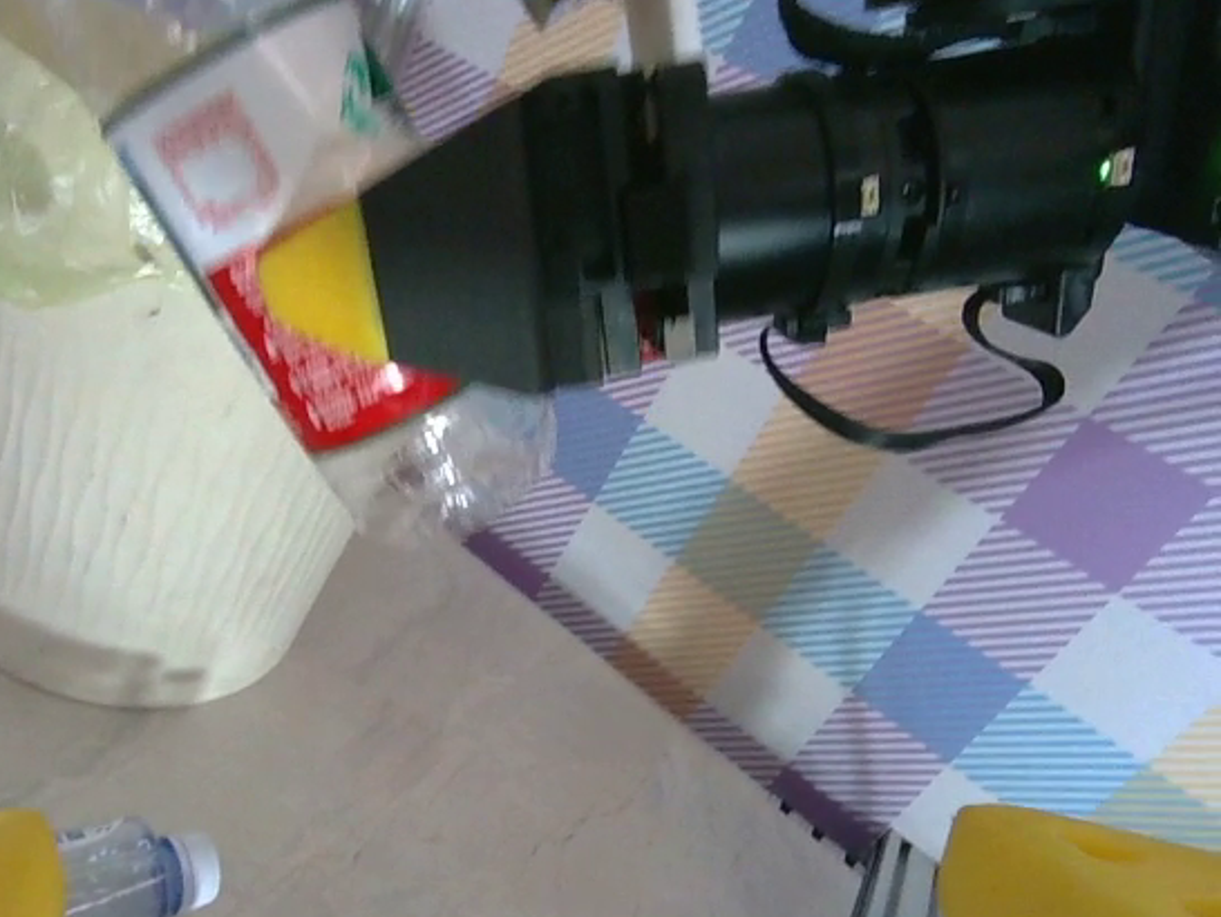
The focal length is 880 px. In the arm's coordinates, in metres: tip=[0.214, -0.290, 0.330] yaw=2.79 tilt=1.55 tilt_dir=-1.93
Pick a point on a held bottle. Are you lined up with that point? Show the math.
Held bottle: at (256, 159)
Going straight down, the gripper lands: below the image
Offset right in the image ≈ -0.072 m
Offset up in the image ≈ 0.143 m
Image right, in the arm's axes = (cos(yaw), sin(yaw)) = (cos(2.79), sin(2.79)) = (-0.939, 0.344)
Image up, in the arm's axes = (-sin(yaw), cos(yaw)) = (-0.344, -0.939)
Move = offset right × image right + offset up × image up = -0.072 × (-0.939, 0.344) + 0.143 × (-0.344, -0.939) = (0.018, -0.159) m
Target = tip + move = (0.214, -0.290) + (0.018, -0.159) = (0.232, -0.449) m
Length of the move = √(0.018² + (-0.159)²) = 0.160 m
Lined up (within 0.02 m)? 0.160 ≥ 0.02, so no
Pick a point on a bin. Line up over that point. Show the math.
Bin: at (103, 544)
Going straight down, the gripper lands: below the image
Offset right in the image ≈ -0.111 m
Offset up in the image ≈ 0.279 m
Image right, in the arm's axes = (cos(yaw), sin(yaw)) = (cos(2.79), sin(2.79)) = (-0.939, 0.344)
Image up, in the arm's axes = (-sin(yaw), cos(yaw)) = (-0.344, -0.939)
Move = offset right × image right + offset up × image up = -0.111 × (-0.939, 0.344) + 0.279 × (-0.344, -0.939) = (0.008, -0.300) m
Target = tip + move = (0.214, -0.290) + (0.008, -0.300) = (0.222, -0.590) m
Length of the move = √(0.008² + (-0.300)²) = 0.300 m
Lined up before the move (within 0.02 m)? 0.300 ≥ 0.02, so no
